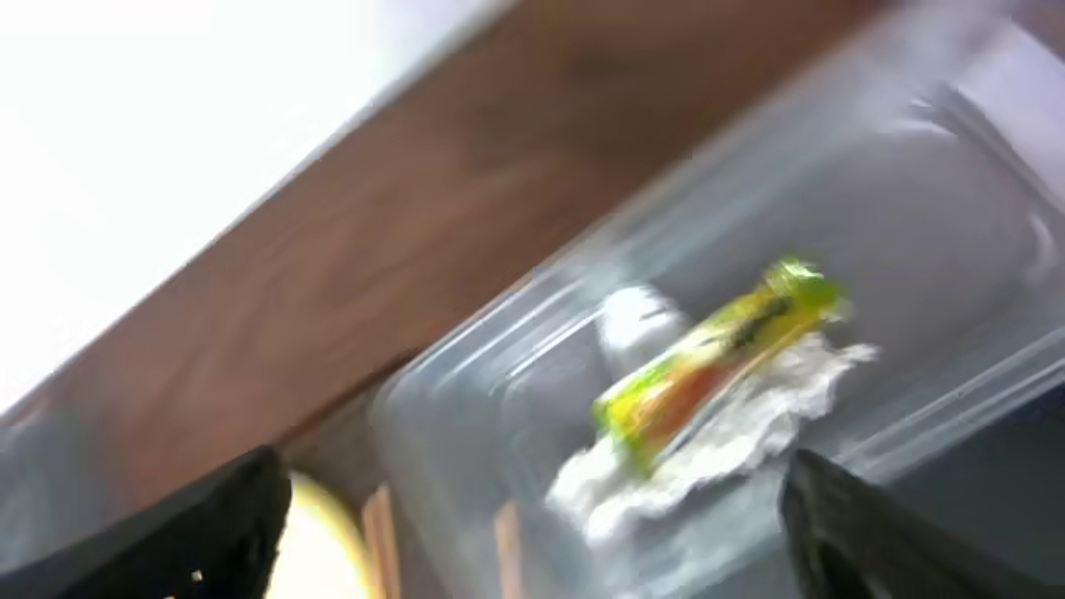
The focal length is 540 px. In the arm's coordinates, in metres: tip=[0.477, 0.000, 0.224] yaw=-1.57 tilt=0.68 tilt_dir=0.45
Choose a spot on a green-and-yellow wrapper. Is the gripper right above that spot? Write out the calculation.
Green-and-yellow wrapper: at (663, 398)
Spot straight below the gripper: (656, 427)
Gap right in the image ~ 0.004 m
Gap up in the image ~ 0.015 m
Image right, in the arm's axes = (cos(yaw), sin(yaw)) = (cos(-1.57), sin(-1.57)) = (0.001, -1.000)
Image up, in the arm's axes = (-sin(yaw), cos(yaw)) = (1.000, 0.001)
Move = gap right * image right + gap up * image up = 0.004 * (0.001, -1.000) + 0.015 * (1.000, 0.001) = (0.015, -0.004) m
Target = tip + move = (0.477, 0.000) + (0.015, -0.004) = (0.492, -0.004) m
Length of the move = sqrt(0.015**2 + (-0.004)**2) = 0.016 m
Lined up (within 0.02 m)? 0.016 < 0.02, so yes
